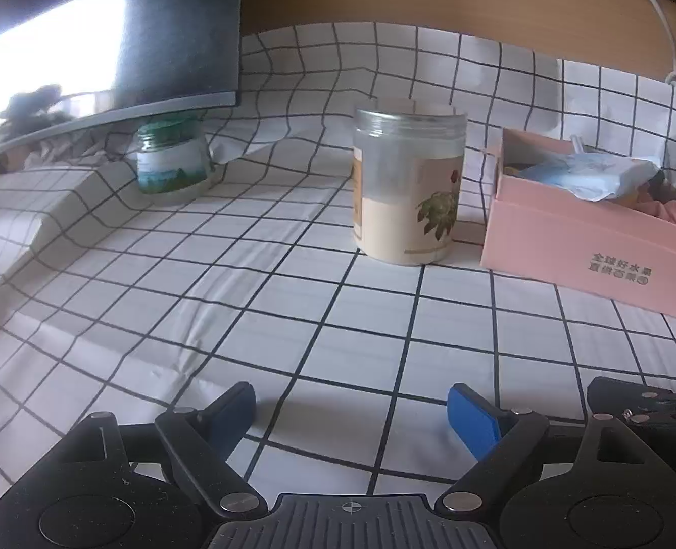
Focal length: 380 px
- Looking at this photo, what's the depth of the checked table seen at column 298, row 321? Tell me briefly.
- The depth is 20.2 cm.
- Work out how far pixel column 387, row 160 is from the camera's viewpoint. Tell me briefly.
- Roughly 20.8 cm.
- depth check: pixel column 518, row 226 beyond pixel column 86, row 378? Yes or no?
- yes
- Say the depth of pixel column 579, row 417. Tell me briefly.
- Estimated at 14.0 cm.
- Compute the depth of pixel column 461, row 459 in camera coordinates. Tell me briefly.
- That's 12.9 cm.
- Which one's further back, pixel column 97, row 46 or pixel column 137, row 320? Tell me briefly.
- Pixel column 97, row 46, I'd say.
